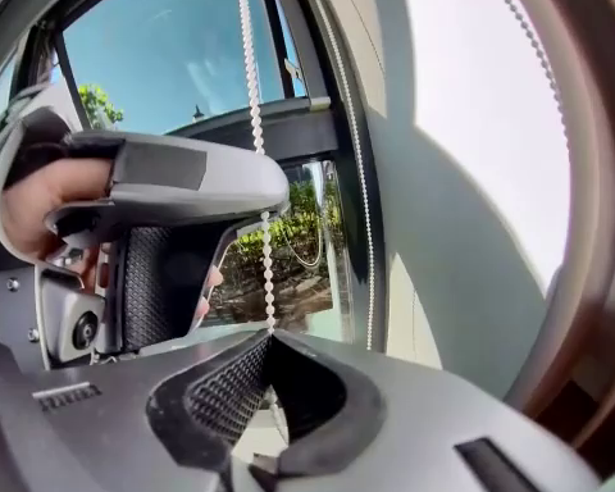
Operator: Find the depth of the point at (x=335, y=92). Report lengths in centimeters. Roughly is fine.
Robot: About 26 cm.
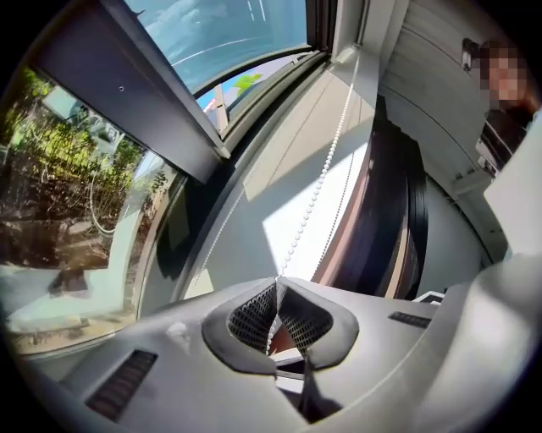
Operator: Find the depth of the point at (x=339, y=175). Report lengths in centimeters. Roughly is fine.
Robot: About 26 cm.
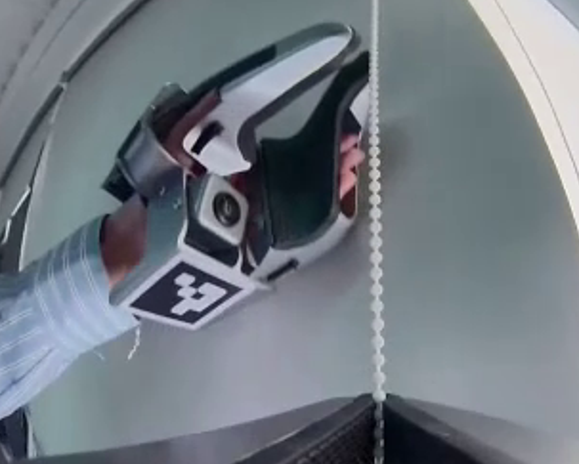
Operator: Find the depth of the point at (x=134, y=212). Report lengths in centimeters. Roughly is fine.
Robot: About 17 cm.
